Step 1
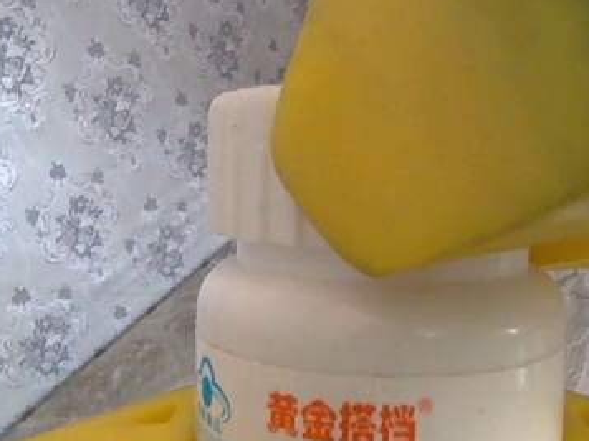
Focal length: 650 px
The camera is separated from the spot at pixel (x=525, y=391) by 64 mm.
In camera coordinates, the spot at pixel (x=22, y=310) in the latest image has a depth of 463 mm.
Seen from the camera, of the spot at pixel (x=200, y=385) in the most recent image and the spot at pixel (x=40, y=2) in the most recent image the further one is the spot at pixel (x=40, y=2) in the most recent image.
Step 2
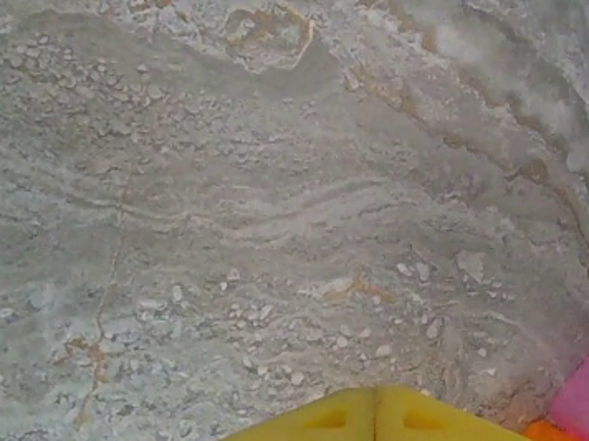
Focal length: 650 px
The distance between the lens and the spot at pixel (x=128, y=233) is 155 mm.
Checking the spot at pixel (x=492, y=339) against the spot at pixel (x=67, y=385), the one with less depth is the spot at pixel (x=67, y=385).
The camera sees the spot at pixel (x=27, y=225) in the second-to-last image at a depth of 450 mm.
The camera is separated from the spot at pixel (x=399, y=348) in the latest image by 178 mm.
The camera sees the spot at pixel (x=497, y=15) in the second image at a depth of 177 mm.
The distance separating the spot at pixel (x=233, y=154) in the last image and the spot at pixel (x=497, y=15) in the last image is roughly 85 mm.
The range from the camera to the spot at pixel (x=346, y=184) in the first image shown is 52 mm.
